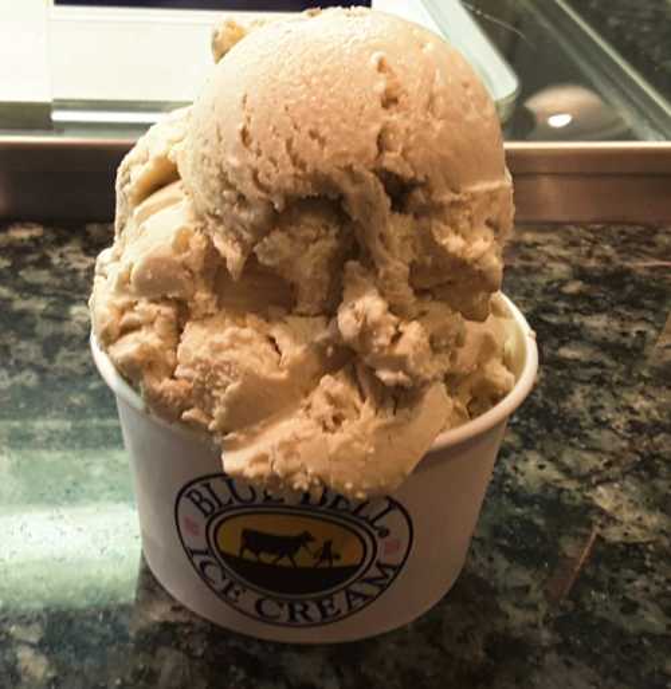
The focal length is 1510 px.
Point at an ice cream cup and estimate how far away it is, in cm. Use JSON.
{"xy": [309, 532], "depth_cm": 33.3}
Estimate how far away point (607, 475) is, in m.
0.42
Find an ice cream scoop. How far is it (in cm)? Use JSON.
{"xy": [317, 254], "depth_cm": 31.7}
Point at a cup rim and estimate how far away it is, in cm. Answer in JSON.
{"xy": [440, 439], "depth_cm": 32.4}
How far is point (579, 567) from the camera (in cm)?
39.1
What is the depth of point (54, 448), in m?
0.41
